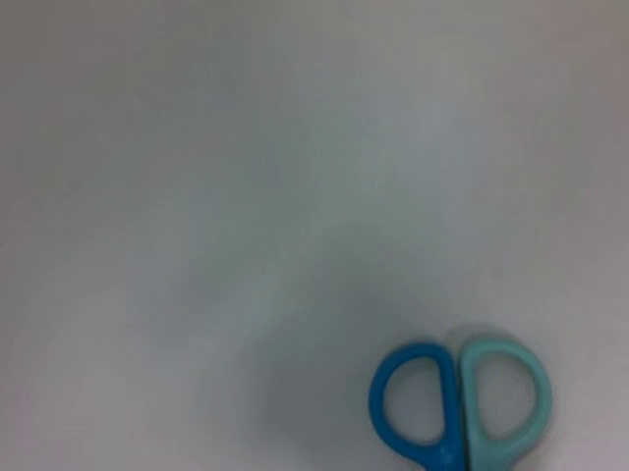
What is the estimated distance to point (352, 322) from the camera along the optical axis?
18.5 centimetres

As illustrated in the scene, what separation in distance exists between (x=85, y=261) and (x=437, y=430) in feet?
0.40

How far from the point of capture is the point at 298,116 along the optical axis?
188 millimetres

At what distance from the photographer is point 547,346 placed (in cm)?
18.2

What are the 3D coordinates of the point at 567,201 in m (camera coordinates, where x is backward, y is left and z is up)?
(-0.184, -0.075, 0.011)

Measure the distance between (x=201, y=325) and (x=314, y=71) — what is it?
88mm

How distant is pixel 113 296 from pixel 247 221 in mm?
48

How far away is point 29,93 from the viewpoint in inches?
7.57

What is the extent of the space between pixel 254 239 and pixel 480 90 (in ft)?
0.28

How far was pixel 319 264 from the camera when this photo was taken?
0.19 metres

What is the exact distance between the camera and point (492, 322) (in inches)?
7.21

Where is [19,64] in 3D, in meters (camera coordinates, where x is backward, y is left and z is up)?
(-0.193, 0.097, 0.056)

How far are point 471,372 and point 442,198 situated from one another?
0.05 m

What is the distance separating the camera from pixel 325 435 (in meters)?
0.18

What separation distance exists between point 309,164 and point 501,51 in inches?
2.72

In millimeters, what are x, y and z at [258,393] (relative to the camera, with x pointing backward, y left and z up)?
(-186, 19, -49)

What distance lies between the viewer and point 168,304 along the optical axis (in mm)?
188

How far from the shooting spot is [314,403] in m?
0.18
